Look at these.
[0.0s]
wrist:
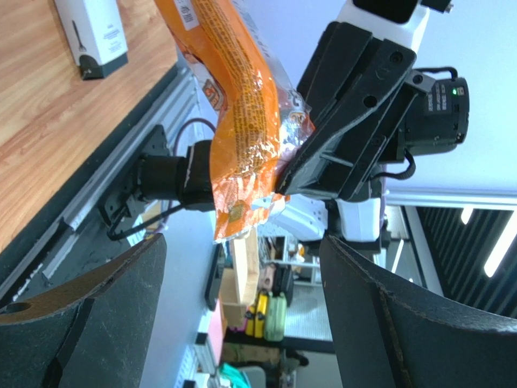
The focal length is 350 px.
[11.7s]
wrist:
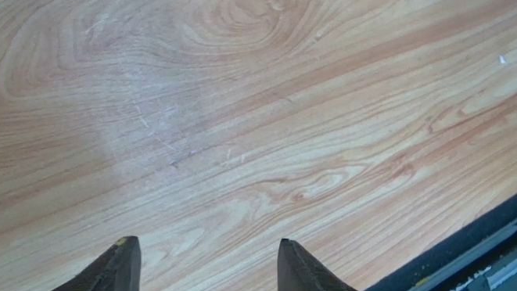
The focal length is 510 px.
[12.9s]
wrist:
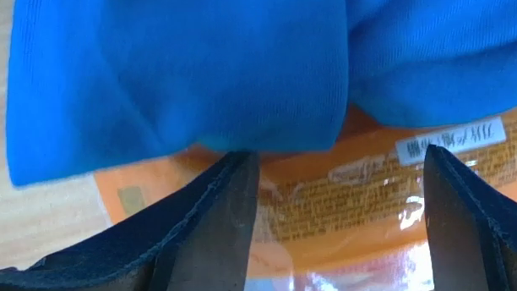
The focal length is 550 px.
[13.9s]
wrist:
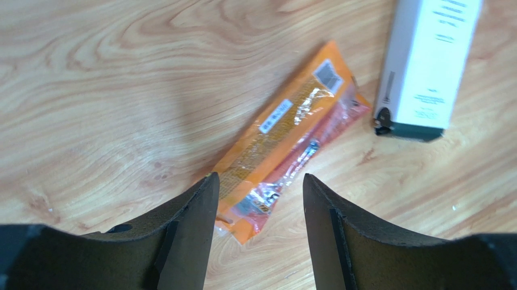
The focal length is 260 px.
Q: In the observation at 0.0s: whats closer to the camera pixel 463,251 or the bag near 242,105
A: The bag near 242,105
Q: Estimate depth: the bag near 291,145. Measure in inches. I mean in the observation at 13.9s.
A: Around 8.6 inches
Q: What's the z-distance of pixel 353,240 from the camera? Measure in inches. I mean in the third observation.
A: Around 6.3 inches
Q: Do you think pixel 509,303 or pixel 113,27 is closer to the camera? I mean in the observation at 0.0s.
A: Pixel 113,27
